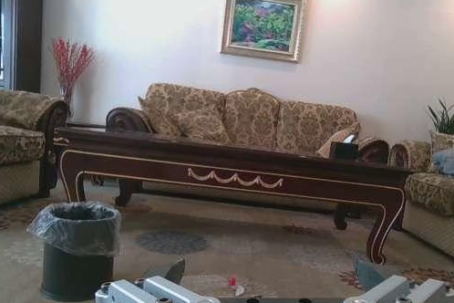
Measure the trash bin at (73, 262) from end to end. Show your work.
Real size ≈ 33.1 cm
Endpoints: (73, 203), (73, 300)
Size in pixels = 300 − 203 = 97 px
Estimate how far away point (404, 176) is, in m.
1.687
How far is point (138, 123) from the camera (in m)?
2.811
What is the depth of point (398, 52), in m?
3.641
